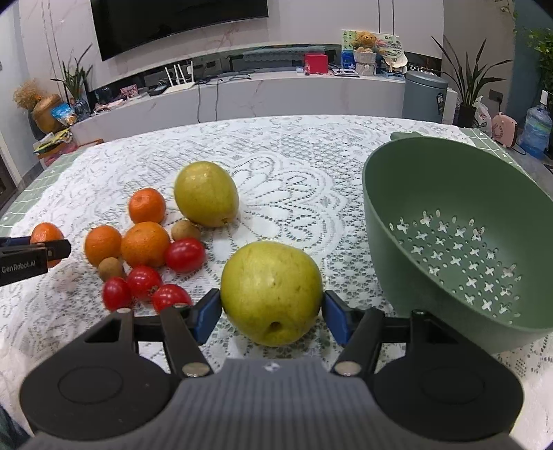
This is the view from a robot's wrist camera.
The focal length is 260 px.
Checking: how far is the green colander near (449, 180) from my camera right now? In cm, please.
20.7 cm.
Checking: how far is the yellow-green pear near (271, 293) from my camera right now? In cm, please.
12.2 cm.
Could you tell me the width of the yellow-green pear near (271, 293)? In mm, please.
54 mm.
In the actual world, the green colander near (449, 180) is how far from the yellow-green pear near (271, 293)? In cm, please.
21.0 cm.
